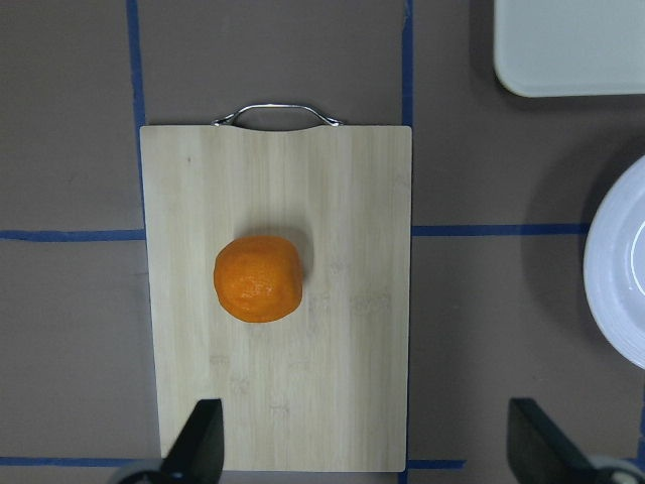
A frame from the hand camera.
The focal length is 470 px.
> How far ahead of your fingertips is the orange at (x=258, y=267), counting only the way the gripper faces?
18.2 centimeters
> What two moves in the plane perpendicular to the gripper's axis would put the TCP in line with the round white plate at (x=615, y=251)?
21.7 centimeters right; 2.9 centimeters up
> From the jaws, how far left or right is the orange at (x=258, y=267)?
6.1 centimeters left
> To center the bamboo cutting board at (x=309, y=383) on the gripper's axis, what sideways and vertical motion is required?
2.6 centimeters left; 9.5 centimeters down
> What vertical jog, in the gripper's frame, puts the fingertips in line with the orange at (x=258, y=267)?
2.1 centimeters up
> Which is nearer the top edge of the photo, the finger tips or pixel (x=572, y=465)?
the finger tips
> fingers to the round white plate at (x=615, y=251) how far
30.4 centimeters
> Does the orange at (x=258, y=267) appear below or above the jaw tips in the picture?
above
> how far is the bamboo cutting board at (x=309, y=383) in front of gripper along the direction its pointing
24.9 centimeters
